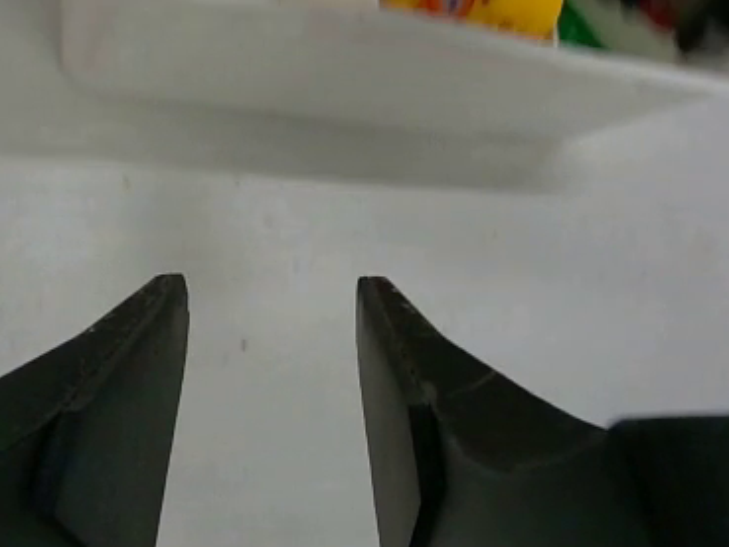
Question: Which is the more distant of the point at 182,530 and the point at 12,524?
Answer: The point at 182,530.

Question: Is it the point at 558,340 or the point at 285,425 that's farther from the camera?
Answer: The point at 558,340.

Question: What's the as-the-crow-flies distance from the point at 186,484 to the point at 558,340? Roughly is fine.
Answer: Approximately 19 cm.

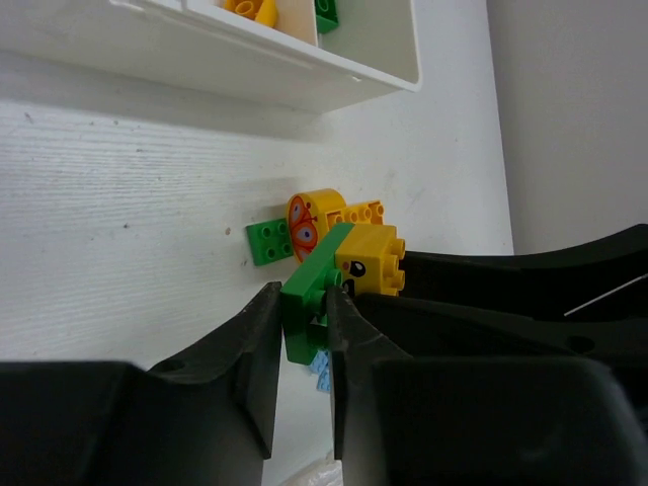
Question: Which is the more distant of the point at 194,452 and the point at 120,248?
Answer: The point at 120,248.

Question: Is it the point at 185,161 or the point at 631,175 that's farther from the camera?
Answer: The point at 631,175.

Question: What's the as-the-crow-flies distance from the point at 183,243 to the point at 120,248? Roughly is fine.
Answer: Approximately 4 cm.

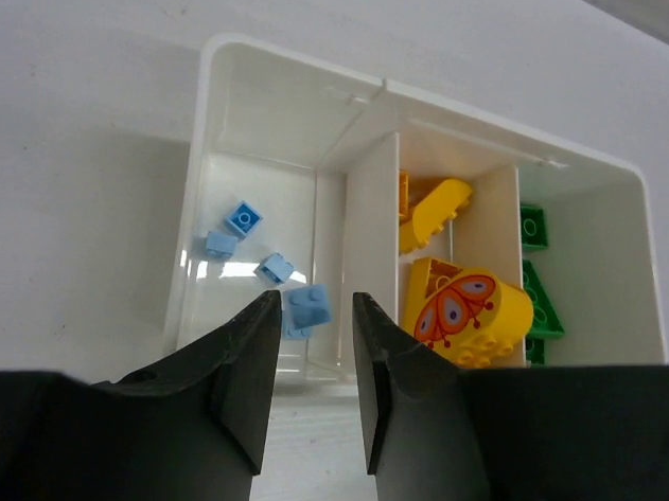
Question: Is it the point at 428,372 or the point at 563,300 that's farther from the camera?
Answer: The point at 563,300.

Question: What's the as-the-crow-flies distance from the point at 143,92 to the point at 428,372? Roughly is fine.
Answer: Approximately 24 cm.

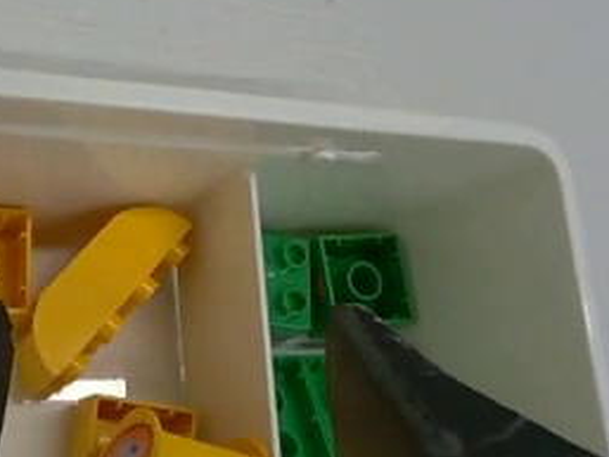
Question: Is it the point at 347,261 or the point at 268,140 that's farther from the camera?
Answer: The point at 347,261.

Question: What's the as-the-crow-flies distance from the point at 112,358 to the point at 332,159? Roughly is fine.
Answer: Approximately 9 cm.

